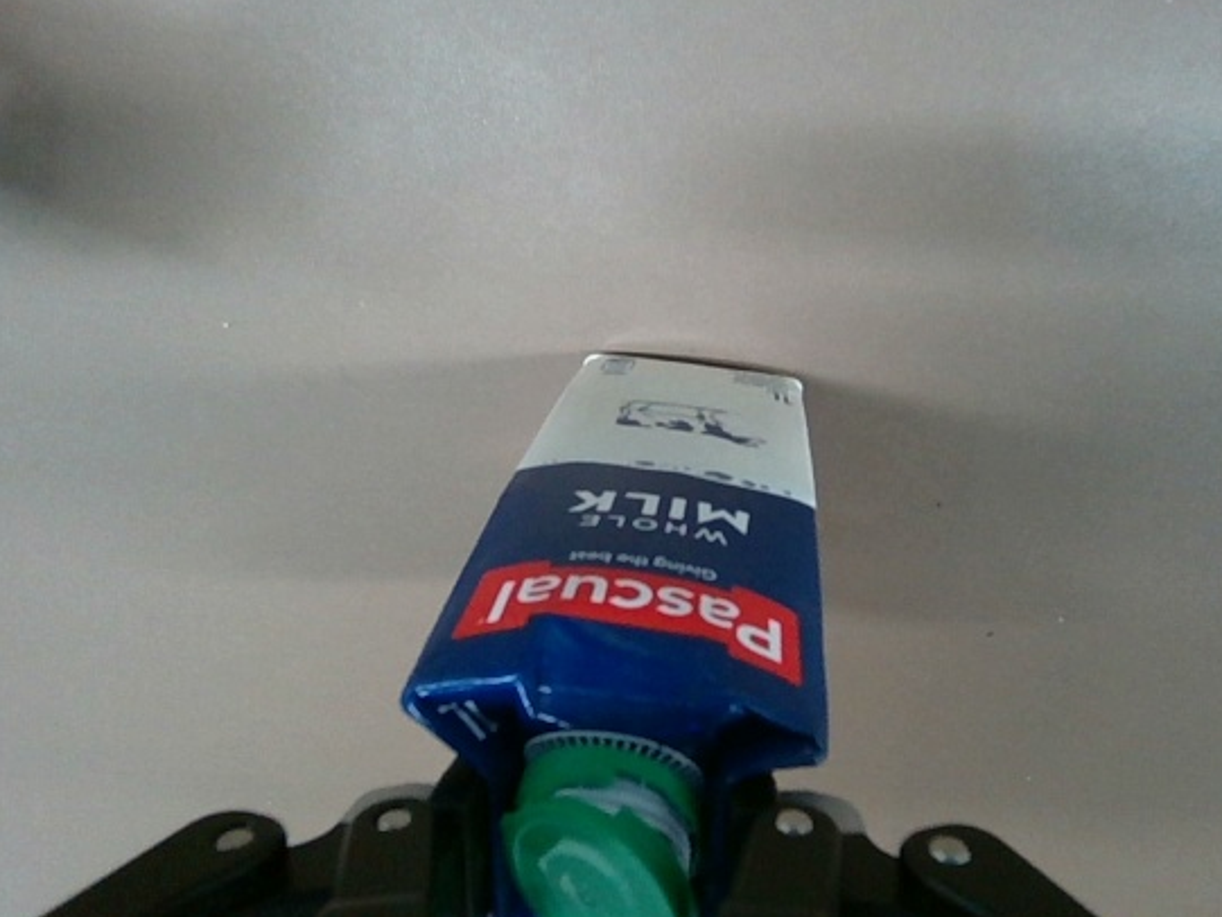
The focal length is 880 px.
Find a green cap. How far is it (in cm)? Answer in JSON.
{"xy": [601, 854], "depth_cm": 11.8}
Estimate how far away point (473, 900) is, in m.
0.13
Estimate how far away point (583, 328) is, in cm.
30.2
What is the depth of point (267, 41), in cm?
27.8
